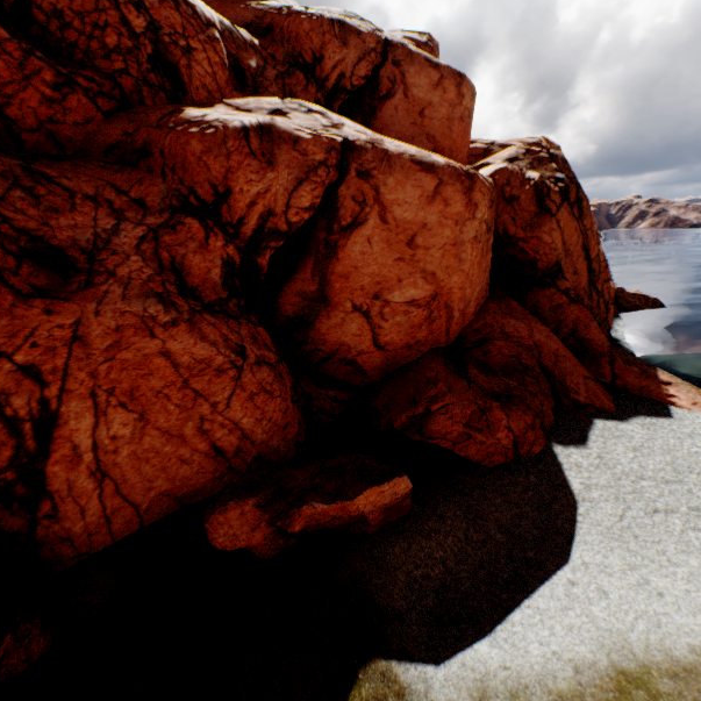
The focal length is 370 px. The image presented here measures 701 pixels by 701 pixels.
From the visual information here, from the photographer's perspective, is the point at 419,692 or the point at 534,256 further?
the point at 534,256

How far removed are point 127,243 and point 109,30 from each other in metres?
9.32

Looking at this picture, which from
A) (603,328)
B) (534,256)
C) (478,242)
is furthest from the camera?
(603,328)

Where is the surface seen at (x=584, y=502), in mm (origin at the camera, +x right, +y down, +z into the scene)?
(8255, 5365, 13048)

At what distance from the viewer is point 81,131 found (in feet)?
47.8

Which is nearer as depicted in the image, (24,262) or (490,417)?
(24,262)

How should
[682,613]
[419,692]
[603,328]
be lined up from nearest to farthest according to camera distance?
[419,692]
[682,613]
[603,328]

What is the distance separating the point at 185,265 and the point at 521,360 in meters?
14.8

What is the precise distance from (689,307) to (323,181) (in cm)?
4240

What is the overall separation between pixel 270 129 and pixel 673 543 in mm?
20409

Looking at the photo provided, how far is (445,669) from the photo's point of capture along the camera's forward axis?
8.97m

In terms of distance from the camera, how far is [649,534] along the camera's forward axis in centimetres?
1204

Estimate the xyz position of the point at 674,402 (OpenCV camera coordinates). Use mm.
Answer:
(17724, 2836, 20050)

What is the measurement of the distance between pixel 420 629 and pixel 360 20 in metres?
35.1

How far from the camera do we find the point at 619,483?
1387cm

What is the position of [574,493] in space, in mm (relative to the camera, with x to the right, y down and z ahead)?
(8101, 5147, 13338)

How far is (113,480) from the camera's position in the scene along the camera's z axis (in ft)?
37.4

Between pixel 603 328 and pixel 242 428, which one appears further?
pixel 603 328

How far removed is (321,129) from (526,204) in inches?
566

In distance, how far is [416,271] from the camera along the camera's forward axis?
17.4m

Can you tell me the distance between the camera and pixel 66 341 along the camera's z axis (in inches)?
421

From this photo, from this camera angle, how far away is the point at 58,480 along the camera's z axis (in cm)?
1065

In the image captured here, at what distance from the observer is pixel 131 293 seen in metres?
11.9
